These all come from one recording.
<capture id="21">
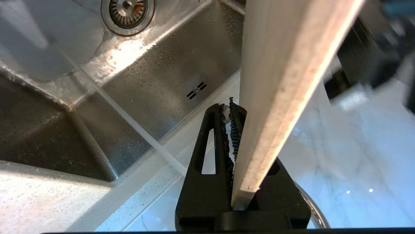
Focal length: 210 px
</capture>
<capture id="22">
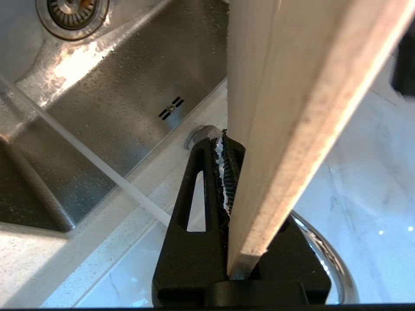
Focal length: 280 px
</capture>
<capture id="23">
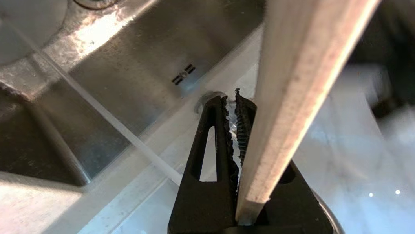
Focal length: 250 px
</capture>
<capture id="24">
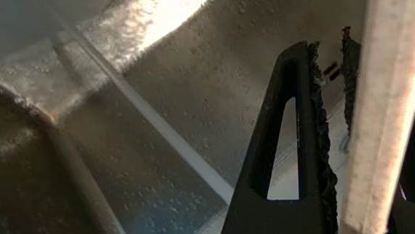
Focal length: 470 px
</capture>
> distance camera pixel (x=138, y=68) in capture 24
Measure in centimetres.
52.6
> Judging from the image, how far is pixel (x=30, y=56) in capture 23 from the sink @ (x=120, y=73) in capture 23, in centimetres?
14.5
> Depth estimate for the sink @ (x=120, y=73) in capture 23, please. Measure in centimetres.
47.5
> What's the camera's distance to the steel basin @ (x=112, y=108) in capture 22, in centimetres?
47.5
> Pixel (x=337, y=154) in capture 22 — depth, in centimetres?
53.5
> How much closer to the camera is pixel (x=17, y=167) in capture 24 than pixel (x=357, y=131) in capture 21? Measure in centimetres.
10.0
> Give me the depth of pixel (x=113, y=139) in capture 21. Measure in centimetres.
44.5
